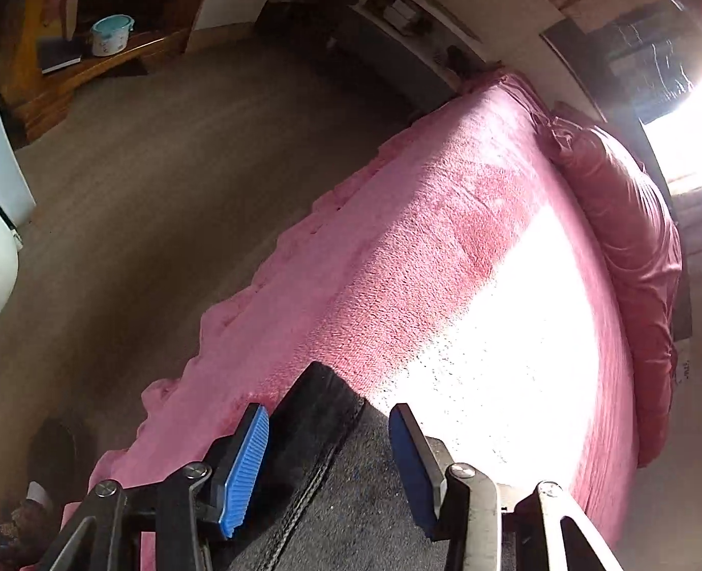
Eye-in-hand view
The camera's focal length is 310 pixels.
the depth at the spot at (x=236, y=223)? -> 64.8 cm
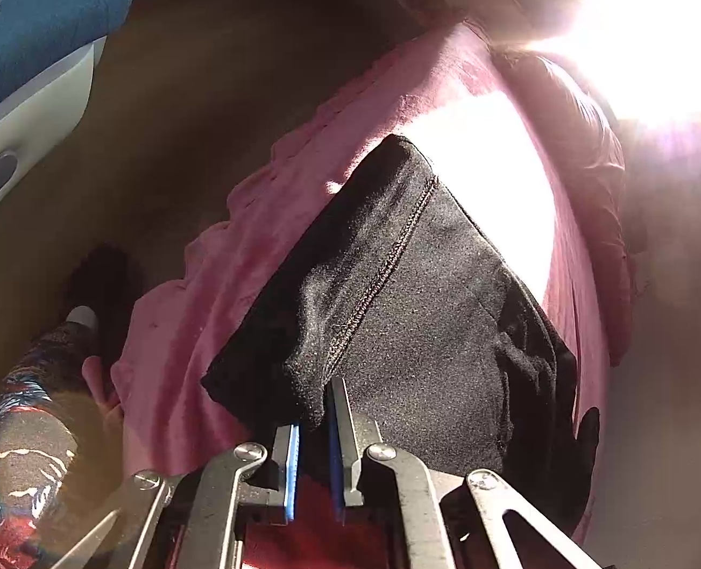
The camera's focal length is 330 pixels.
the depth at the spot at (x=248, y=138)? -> 72.6 cm
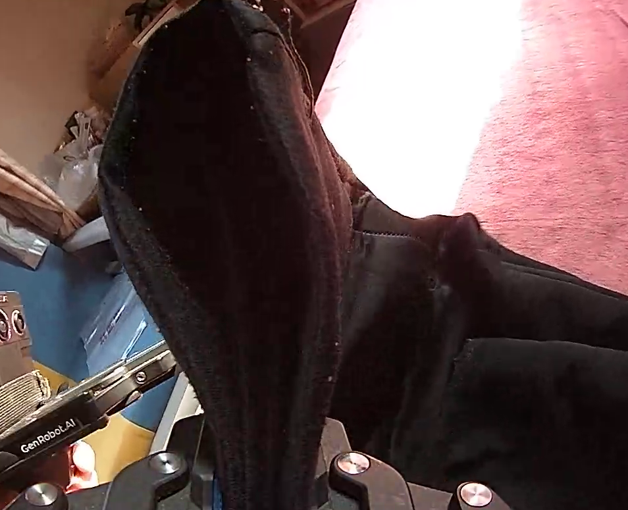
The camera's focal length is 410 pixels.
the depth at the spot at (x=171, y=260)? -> 7.5 cm
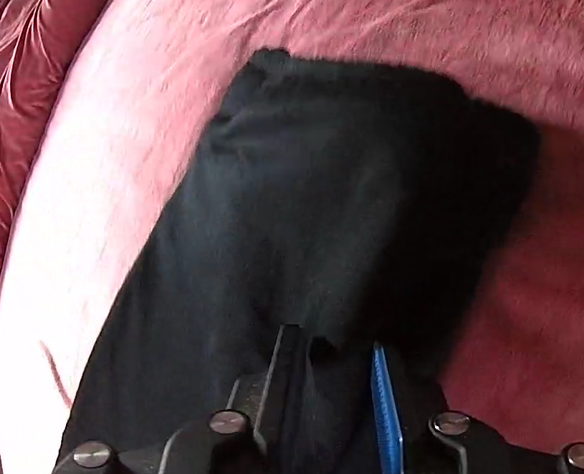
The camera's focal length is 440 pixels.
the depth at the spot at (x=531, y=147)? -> 14.8 cm
